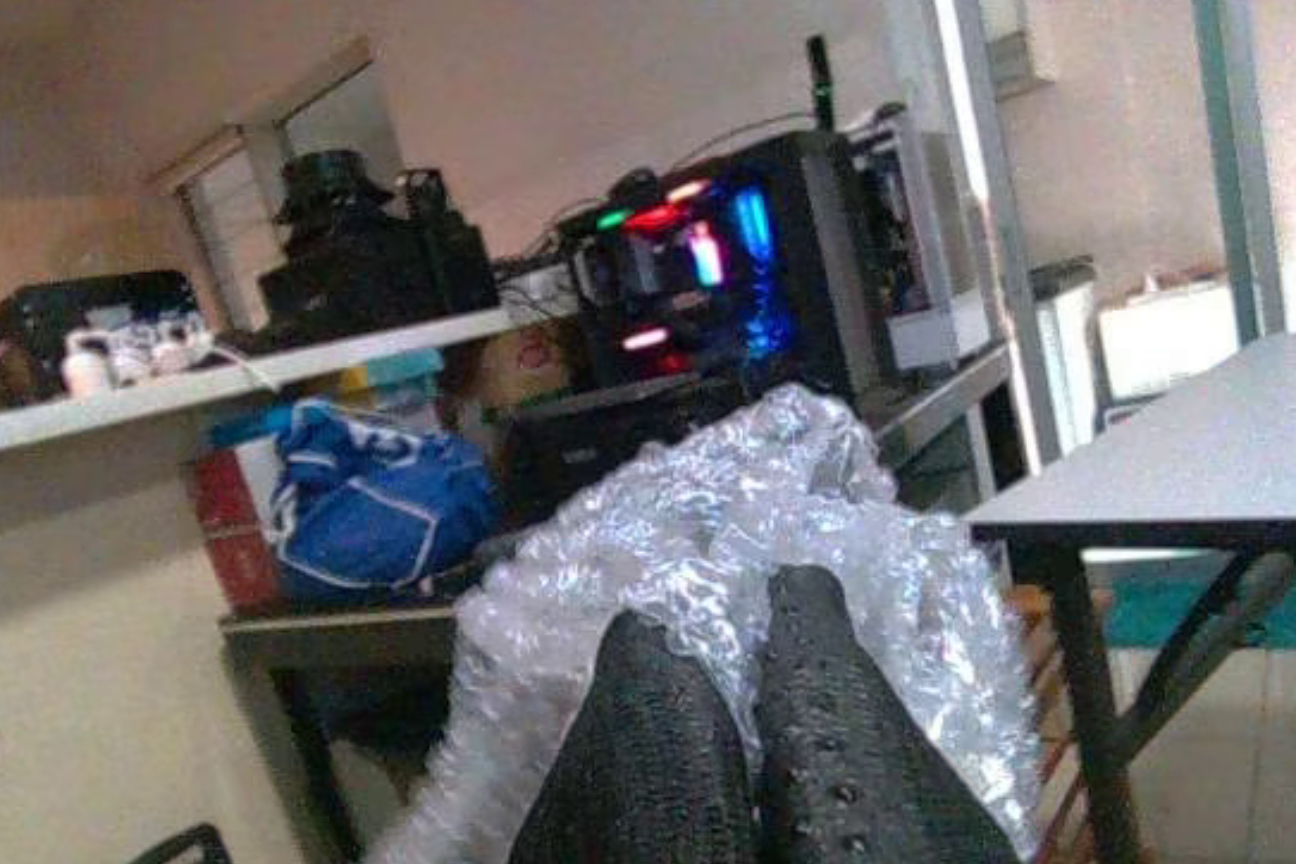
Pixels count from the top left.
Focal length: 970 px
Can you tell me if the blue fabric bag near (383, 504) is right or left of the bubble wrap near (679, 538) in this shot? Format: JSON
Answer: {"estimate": "left"}
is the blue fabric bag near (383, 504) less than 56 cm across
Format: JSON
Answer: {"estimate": true}
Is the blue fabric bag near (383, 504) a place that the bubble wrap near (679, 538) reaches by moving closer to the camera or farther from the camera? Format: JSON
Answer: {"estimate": "farther"}
